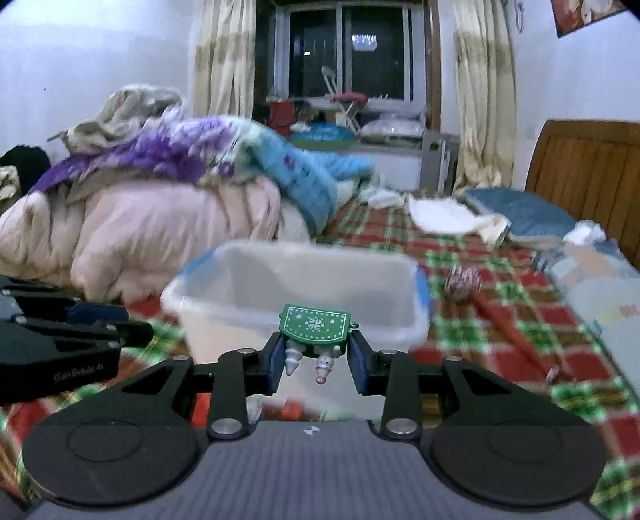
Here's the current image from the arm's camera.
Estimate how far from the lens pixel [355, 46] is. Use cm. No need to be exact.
220 centimetres
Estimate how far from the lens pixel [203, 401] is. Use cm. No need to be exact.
28 centimetres
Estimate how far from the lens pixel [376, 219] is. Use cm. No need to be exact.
103 centimetres
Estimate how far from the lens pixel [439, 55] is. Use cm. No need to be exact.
159 centimetres
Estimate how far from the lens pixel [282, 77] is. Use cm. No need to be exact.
244 centimetres
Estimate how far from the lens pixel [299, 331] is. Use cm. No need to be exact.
13 centimetres
